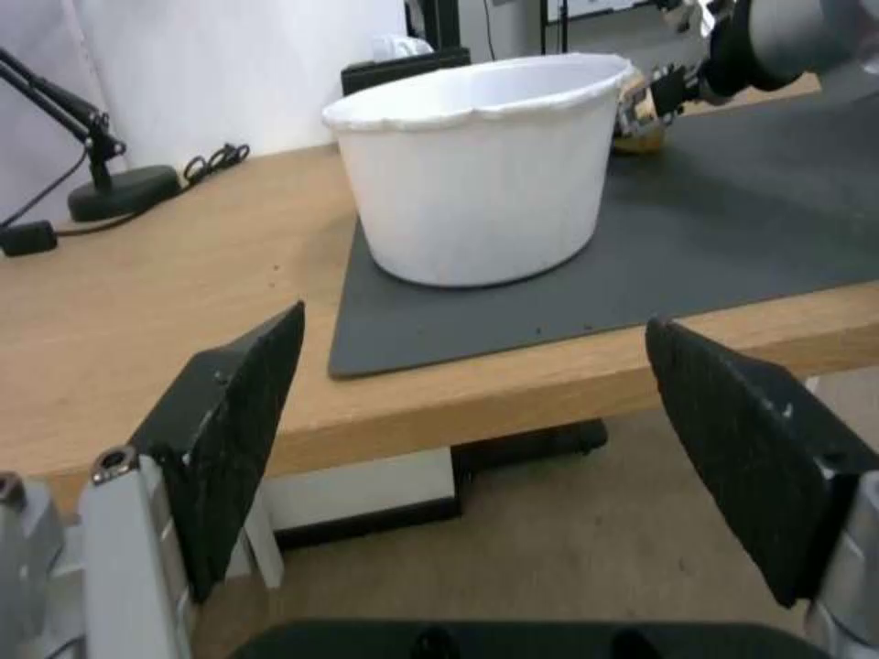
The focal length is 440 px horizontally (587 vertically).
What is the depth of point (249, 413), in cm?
9.5
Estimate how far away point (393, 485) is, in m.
1.154
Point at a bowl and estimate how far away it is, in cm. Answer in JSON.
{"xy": [476, 192], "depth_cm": 26.6}
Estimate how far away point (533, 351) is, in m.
0.248
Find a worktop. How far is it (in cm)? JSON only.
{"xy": [138, 312], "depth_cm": 36.2}
